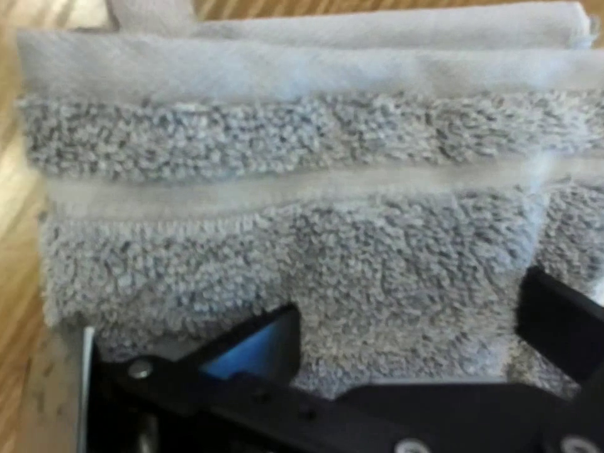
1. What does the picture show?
A folded grey towel lies on a wood-grain surface, with black gripper parts in front of it.
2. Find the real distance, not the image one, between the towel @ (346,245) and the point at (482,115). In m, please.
0.05 m
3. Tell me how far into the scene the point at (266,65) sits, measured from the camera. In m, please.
0.12 m
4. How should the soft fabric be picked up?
Pinch a folded edge gently and lift slowly.
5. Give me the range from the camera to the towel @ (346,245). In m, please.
0.13 m
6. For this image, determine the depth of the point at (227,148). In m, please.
0.12 m
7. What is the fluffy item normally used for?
It is normally used for drying or wiping things.
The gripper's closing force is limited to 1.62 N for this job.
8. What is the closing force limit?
1.62 N
